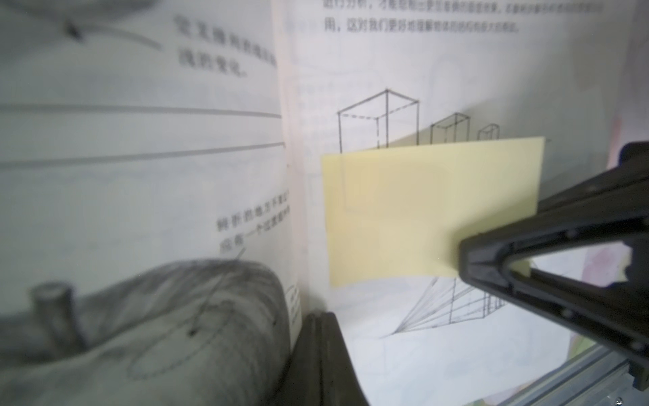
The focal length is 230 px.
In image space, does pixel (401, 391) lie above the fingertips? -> No.
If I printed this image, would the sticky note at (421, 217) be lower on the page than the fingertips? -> No.
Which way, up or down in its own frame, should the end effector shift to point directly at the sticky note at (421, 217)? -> Up.
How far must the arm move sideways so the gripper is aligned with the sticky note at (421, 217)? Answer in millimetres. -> 41 mm to the right.
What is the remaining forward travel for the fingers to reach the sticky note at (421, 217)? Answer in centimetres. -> 1.8 cm.
